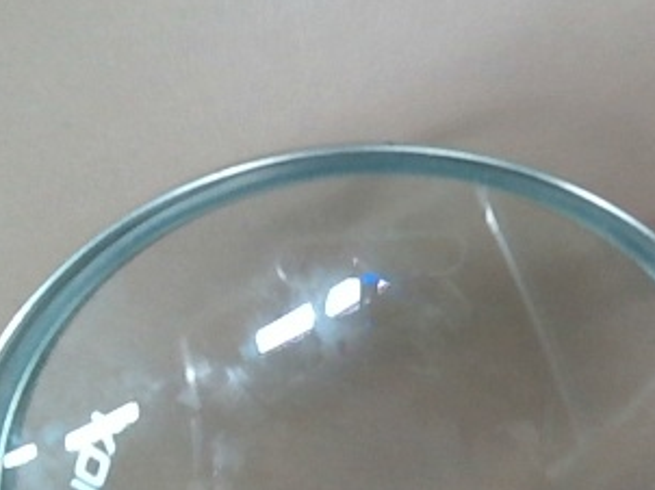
- how much behind the spot at pixel 612,235 is the spot at pixel 591,360
I need it in cm.
- 13.7 centimeters.
- How far into the scene is the spot at pixel 556,83, counting from the camera (cm)?
- 30.8 centimeters.
- Find which of the spot at pixel 196,172 and the spot at pixel 16,369 lies farther from the camera.
- The spot at pixel 196,172.
- Quick one: depth of the spot at pixel 224,102 (cm)?
- 32.5 centimeters.
- Please tell me the depth of the spot at pixel 322,269 as seen from the camera. I need it in cm.
- 28.7 centimeters.
- What is the true 3D distance from the spot at pixel 591,360 to the spot at pixel 16,369 (cm)?
- 20.4 centimeters.
